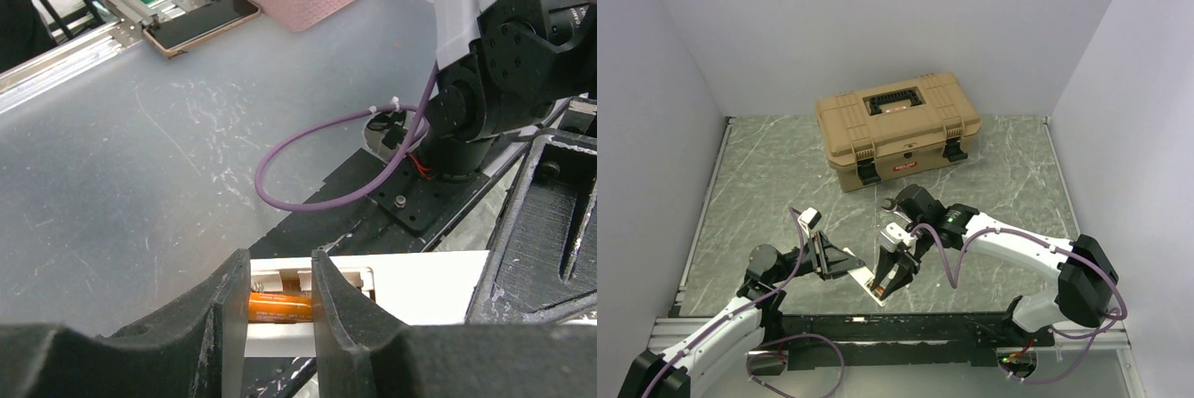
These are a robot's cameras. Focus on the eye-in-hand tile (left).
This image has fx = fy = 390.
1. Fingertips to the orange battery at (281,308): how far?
The gap is 19 mm.
